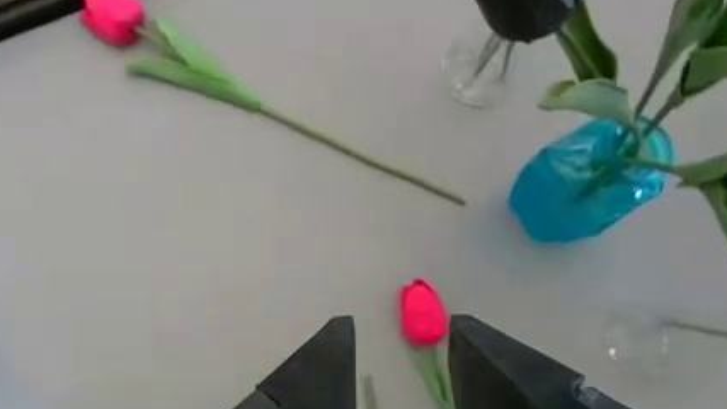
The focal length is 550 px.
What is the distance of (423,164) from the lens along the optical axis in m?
0.454

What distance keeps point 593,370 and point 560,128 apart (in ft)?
0.669

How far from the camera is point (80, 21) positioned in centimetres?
43.5

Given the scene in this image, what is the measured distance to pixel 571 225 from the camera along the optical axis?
0.393 m

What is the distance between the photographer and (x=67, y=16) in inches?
17.08

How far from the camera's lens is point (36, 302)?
365 mm

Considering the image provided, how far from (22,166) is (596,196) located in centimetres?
40.0

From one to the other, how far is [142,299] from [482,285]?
25.5cm

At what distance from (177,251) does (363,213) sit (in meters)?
0.142

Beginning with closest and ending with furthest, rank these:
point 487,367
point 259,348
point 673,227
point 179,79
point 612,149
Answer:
point 487,367
point 612,149
point 259,348
point 179,79
point 673,227

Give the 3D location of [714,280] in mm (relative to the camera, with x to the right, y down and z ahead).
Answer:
(296, 65, 469)

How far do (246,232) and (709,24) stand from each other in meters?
0.305

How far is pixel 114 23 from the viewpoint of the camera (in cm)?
42.2

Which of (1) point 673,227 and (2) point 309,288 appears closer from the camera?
(2) point 309,288

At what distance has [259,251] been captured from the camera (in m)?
0.409

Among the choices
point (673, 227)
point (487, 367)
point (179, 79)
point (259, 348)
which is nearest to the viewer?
point (487, 367)

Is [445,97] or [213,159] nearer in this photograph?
[213,159]

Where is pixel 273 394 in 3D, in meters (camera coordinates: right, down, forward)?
(-0.012, 0.025, 0.070)

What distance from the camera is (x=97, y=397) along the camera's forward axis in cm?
35.6

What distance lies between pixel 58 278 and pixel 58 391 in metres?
0.077

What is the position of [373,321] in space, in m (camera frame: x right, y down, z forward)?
(0.007, 0.088, 0.409)

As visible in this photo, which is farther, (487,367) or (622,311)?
(622,311)

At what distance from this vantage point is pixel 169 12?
1.482 ft
